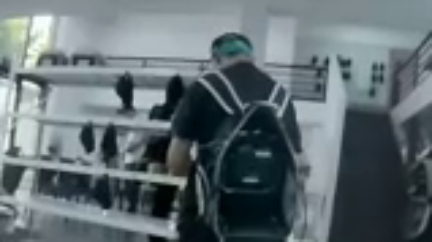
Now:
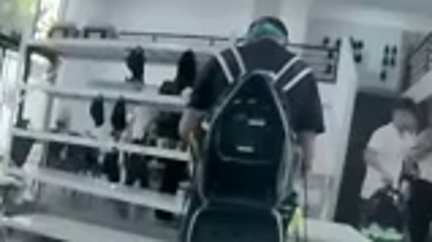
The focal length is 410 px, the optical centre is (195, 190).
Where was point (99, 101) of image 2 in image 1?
[89, 128]
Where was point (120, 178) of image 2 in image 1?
[112, 204]
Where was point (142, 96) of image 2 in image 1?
[132, 122]
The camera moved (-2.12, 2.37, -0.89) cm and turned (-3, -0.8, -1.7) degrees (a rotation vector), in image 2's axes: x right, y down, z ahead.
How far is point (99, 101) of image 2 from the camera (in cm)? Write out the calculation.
In image 1: (89, 128)
Lens distortion: small
Corrected for the turn = (89, 128) rotated by (3, 0.8, 1.7) degrees = (96, 103)
Disparity in x = 96 - 99 = -3 px, too small to triangulate
Depth ~ 325.2 cm
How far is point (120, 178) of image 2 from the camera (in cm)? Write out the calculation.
In image 1: (112, 204)
Lens distortion: small
Corrected for the turn = (112, 204) rotated by (3, 0.8, 1.7) degrees = (118, 180)
Disparity in x = 118 - 120 = -2 px, too small to triangulate
Depth ~ 343.0 cm
